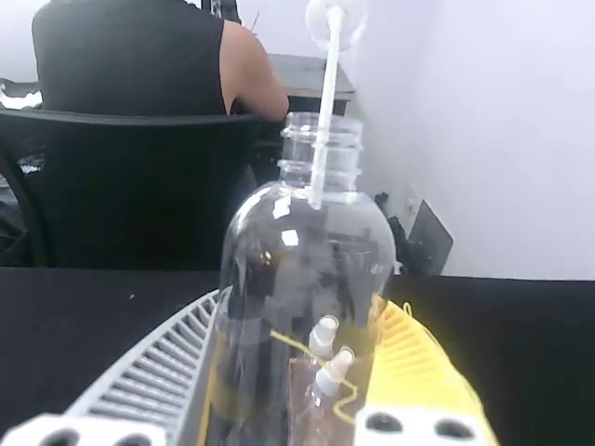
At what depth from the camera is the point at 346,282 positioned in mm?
98

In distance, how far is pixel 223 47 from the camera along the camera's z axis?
33.13 inches

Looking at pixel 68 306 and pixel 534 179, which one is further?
pixel 534 179

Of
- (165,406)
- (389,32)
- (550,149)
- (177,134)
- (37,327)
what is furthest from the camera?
(389,32)

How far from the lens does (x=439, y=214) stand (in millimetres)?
1490

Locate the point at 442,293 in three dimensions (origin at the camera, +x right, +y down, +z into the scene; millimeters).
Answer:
(252, 122, 688)

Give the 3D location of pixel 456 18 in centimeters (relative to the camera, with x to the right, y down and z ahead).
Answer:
(52.3, -61.5, 130.4)

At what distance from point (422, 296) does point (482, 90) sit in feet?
2.62

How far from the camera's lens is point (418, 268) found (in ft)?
5.57

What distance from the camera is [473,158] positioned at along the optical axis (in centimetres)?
127.5

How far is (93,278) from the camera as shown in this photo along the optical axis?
0.65 meters

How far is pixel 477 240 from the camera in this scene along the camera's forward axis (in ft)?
4.23

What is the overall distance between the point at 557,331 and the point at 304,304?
68.1 cm

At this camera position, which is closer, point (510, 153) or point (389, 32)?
point (510, 153)

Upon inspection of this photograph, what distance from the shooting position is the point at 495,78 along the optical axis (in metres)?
1.15

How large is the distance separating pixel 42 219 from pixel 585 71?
1.15m

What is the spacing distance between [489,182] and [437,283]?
633mm
